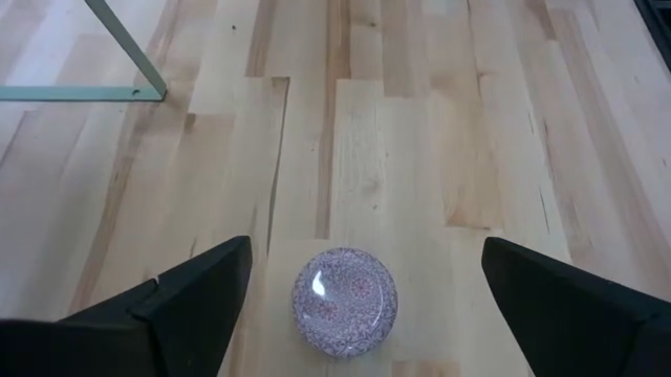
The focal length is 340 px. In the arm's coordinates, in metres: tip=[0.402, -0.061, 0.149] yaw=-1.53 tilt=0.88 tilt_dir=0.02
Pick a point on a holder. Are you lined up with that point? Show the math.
Holder: pixel (344, 300)
Where the gripper would land, going straight down: (353, 310)
Offset right in the picture ≈ -0.005 m
Offset up in the picture ≈ 0.005 m
Picture right, in the arm's axes = (cos(yaw), sin(yaw)) = (cos(-1.53), sin(-1.53)) = (0.041, -0.999)
Picture up, in the arm's axes = (-sin(yaw), cos(yaw)) = (0.999, 0.041)
Move = offset right × picture right + offset up × picture up = -0.005 × (0.041, -0.999) + 0.005 × (0.999, 0.041) = (0.005, 0.005) m
New position = tip + move = (0.402, -0.061) + (0.005, 0.005) = (0.407, -0.056) m
Distance to move = √(0.005² + 0.005²) = 0.007 m
Lined up (within 0.02 m)? 0.007 < 0.02, so yes
